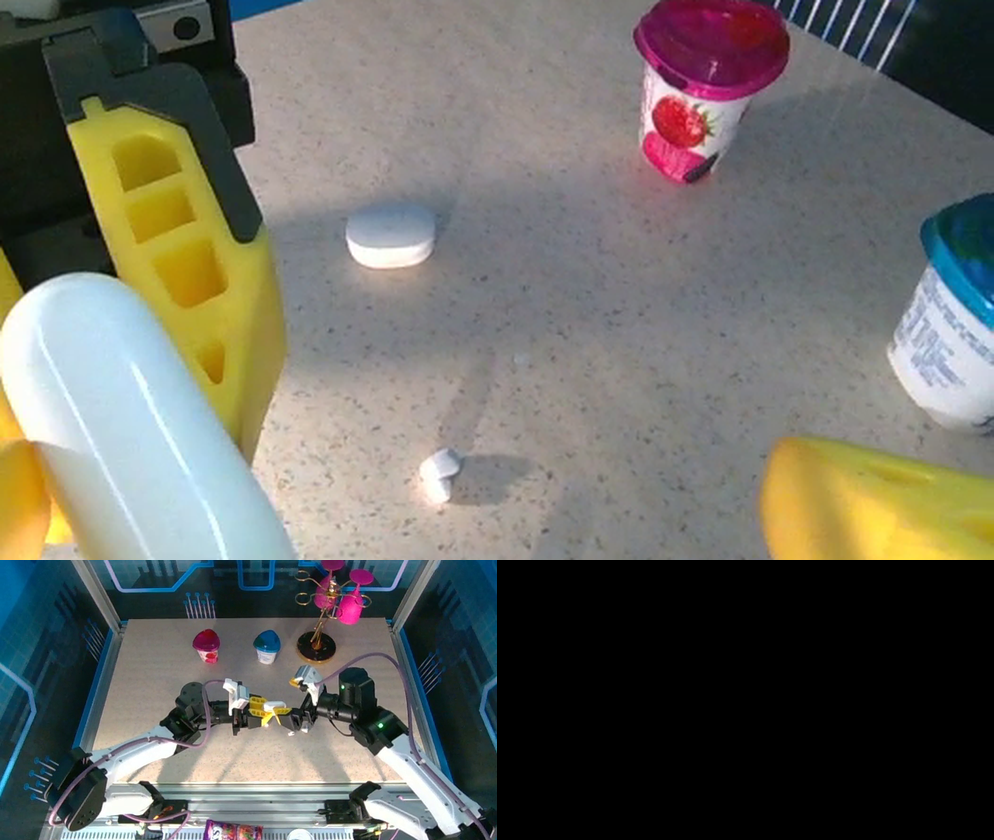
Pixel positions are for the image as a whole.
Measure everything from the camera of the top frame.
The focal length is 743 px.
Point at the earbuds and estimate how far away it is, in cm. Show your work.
Position in the image: (441, 467)
Opposite edges: (428, 498), (447, 449)
Size in the image = √((447 − 428)² + (498 − 449)²) = 53 px
Physical size ≈ 2.7 cm
Depth = focal length × physical size ÷ size in the image = 743 × 2.7 ÷ 53 = 37.9 cm
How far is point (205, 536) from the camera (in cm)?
8.4
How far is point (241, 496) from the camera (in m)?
0.088
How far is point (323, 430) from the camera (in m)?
0.415
